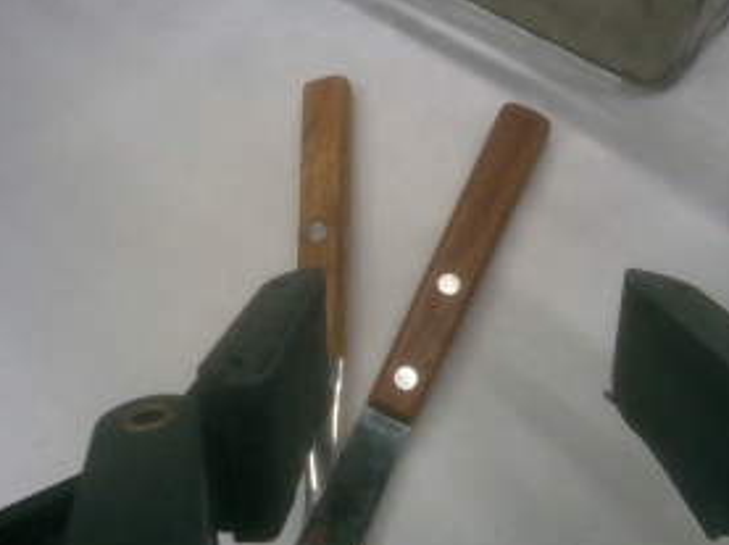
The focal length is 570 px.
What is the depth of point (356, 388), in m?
0.158
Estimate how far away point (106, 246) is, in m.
0.194
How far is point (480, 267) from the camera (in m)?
0.155
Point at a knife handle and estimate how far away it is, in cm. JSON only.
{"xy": [519, 130], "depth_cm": 16.9}
